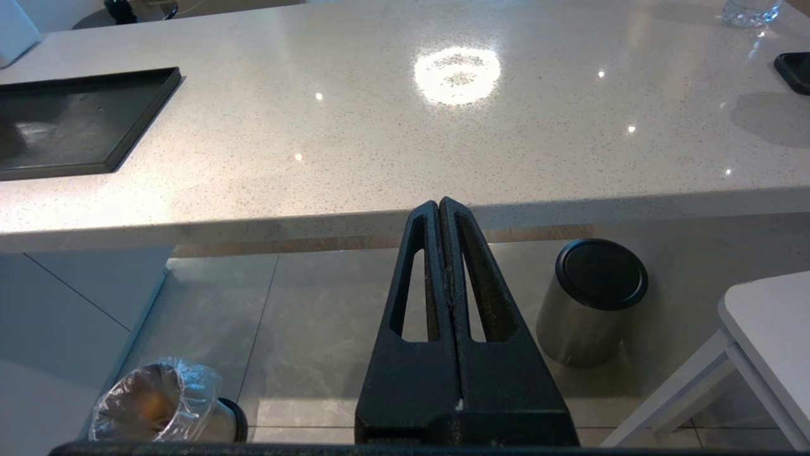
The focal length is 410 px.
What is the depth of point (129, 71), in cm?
71.3
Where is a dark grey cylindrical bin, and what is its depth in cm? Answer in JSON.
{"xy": [597, 287], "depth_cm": 90.8}
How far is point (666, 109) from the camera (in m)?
0.47
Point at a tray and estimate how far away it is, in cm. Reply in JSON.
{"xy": [74, 121], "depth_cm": 60.7}
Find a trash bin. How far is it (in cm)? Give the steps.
Pixel: (164, 406)
Edge pixels: (98, 399), (230, 400)
Size in the image = sqrt((230 - 98)**2 + (400 - 399)**2) = 132 px
Physical size ~ 31.4 cm
Depth = focal length * physical size / size in the image = 410 * 31.4 / 132 = 97.5 cm
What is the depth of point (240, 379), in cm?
116.5
